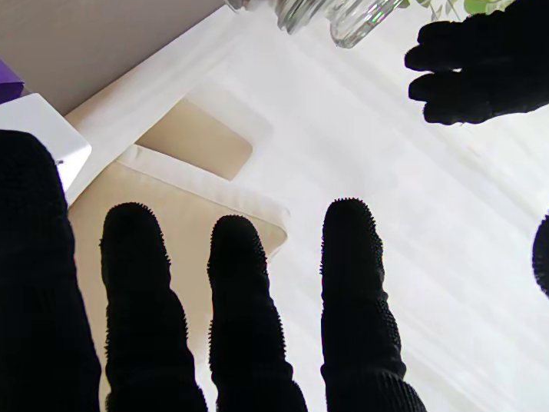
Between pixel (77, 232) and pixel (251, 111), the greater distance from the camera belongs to pixel (251, 111).
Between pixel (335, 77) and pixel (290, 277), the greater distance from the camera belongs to pixel (335, 77).
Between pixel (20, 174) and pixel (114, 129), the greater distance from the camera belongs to pixel (114, 129).
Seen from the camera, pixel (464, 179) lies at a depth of 69.5 centimeters.
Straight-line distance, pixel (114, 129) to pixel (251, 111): 18.8 centimeters.
